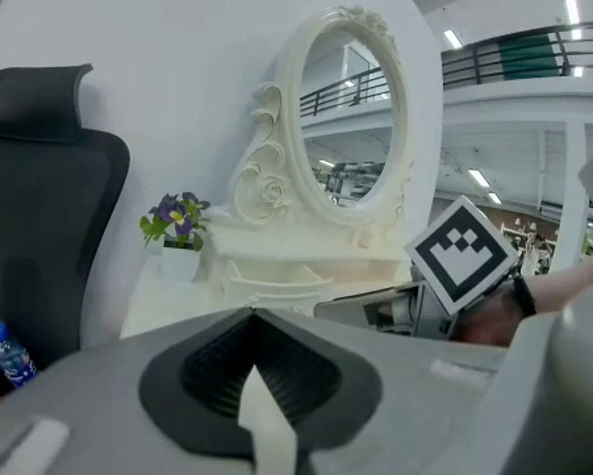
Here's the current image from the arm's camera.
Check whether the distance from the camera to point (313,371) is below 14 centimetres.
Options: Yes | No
Yes
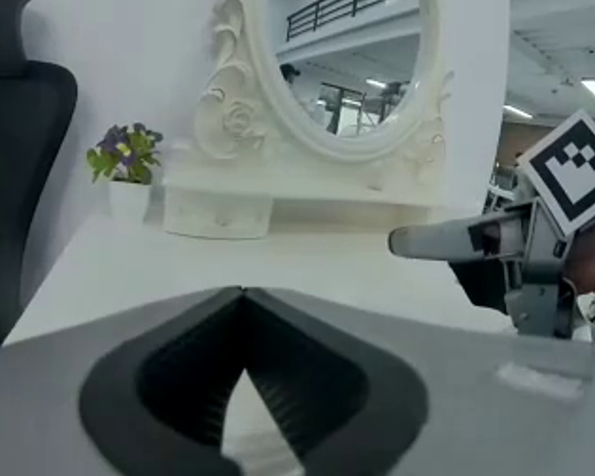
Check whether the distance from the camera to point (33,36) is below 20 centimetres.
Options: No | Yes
No
